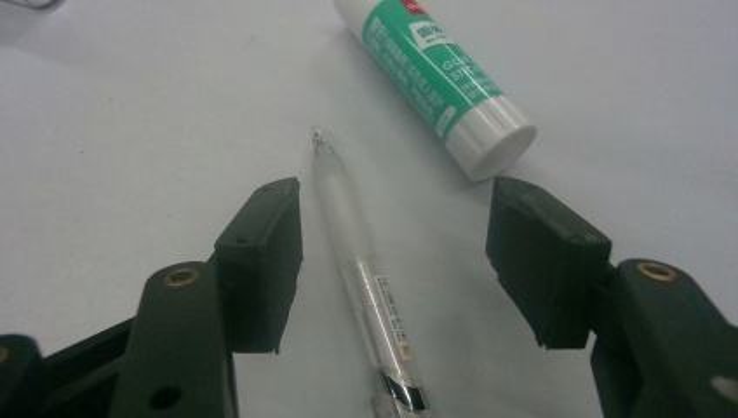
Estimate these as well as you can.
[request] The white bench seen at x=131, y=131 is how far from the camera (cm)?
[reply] 14.8 cm
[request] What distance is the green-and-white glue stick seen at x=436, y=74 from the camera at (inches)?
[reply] 4.8 in
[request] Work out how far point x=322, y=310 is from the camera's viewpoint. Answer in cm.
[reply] 11.5 cm
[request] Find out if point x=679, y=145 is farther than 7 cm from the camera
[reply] yes
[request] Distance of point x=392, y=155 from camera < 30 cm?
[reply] yes
